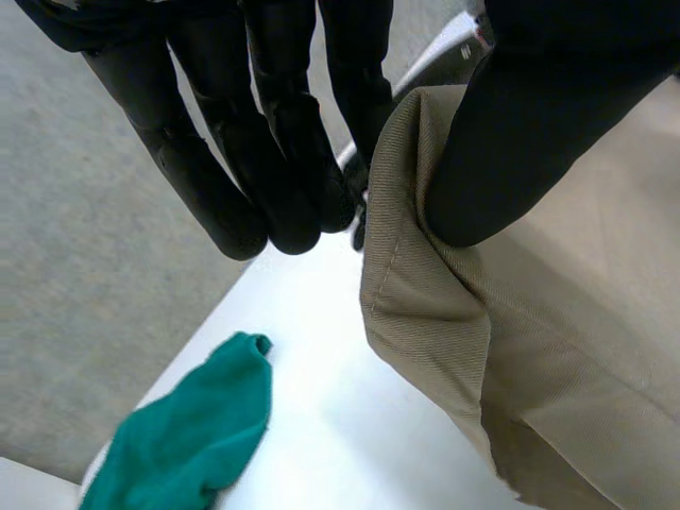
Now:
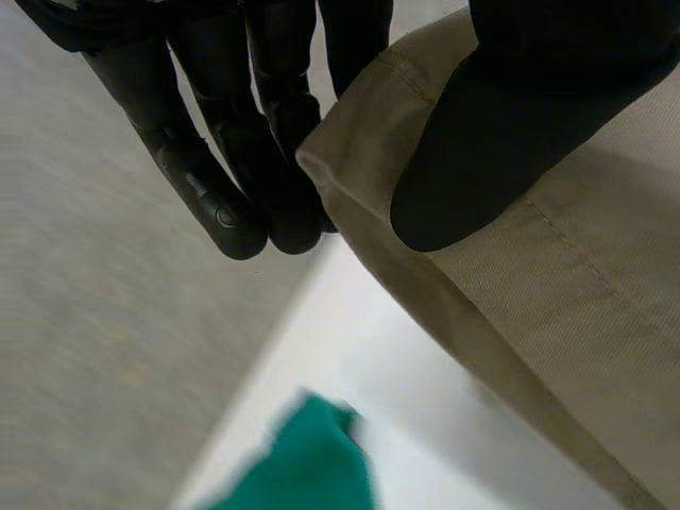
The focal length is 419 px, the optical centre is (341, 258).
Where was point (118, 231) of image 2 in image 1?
[111, 197]
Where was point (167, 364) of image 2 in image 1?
[133, 307]
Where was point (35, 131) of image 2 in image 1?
[59, 112]
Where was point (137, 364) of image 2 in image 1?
[110, 303]
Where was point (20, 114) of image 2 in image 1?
[50, 98]
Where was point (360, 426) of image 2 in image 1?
[269, 352]
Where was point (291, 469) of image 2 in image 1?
[218, 373]
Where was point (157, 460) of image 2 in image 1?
[115, 381]
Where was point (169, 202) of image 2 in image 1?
[154, 181]
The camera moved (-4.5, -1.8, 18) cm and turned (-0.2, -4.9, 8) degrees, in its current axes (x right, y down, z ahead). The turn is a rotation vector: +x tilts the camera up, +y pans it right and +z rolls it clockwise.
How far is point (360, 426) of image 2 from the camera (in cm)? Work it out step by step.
Match in image 1: (269, 352)
Lens distortion: small
Without the rotation = (269, 352) rotated by (0.2, 4.9, -8) degrees = (319, 356)
Disparity in y = 356 - 426 = -70 px
Pixels from centre = 356 - 258 = 98 px
Depth = (focal length · move down - pixels from centre · move ahead) / disparity = (419 · (-1.8) - 98 · 18) / (-70) = (-754.2 - 1764) / (-70) = -2518.2 / (-70) = 36.0 cm
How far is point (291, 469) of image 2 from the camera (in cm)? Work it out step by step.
Match in image 1: (218, 373)
Lens distortion: small
Without the rotation = (218, 373) rotated by (0.2, 4.9, -8) degrees = (273, 382)
Disparity in y = 382 - 469 = -87 px
Pixels from centre = 382 - 258 = 124 px
Depth = (focal length · move down - pixels from centre · move ahead) / disparity = (419 · (-1.8) - 124 · 18) / (-87) = (-754.2 - 2232) / (-87) = -2986.2 / (-87) = 34.3 cm
